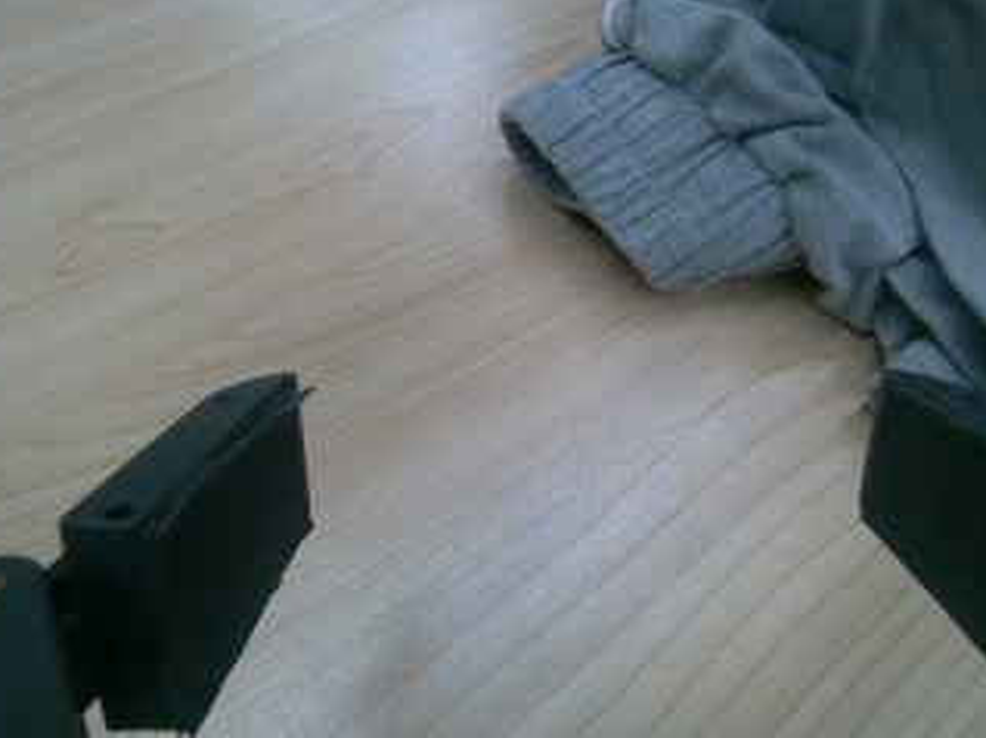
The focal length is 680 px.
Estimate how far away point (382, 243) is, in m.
0.206
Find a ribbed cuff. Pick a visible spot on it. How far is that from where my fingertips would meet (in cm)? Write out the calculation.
Where the fingertips would meet: at (573, 409), depth: about 11.4 cm
Ribbed cuff: at (680, 181), depth: about 19.0 cm
Forward = object depth - fingertip depth = 19.0 - 11.4 = 7.6 cm
Right of the fingertips: about 3.7 cm
Down from the fingertips: about -5.9 cm
Distance = sqrt(forward^2 + right^2 + down^2) = sqrt(7.6^2 + 3.7^2 + (-5.9)^2) = 10.3 cm
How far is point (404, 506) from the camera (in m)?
0.161
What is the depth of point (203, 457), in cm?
7.1
